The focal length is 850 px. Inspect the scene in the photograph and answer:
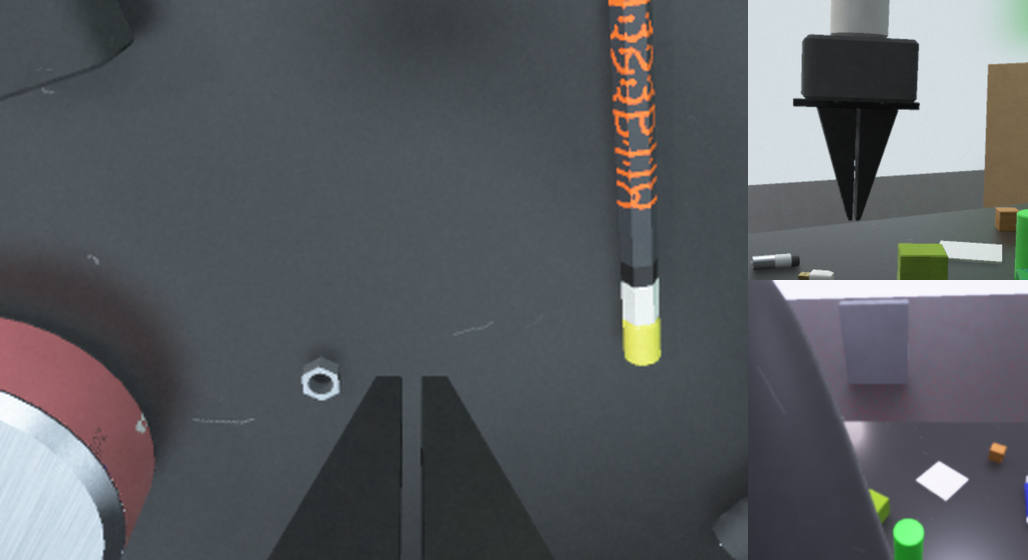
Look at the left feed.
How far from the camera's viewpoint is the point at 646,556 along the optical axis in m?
0.263

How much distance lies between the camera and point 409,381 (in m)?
0.235

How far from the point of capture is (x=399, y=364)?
0.232 m

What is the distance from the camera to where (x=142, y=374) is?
0.238 meters

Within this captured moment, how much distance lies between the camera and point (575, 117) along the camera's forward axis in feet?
0.641

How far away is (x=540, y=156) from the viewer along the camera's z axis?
20.0 cm

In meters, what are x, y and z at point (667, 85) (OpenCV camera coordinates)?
(0.068, -0.045, 0.190)

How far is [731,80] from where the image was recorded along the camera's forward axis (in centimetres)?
18.9

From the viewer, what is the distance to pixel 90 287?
226mm

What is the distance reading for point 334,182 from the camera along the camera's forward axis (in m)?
0.207
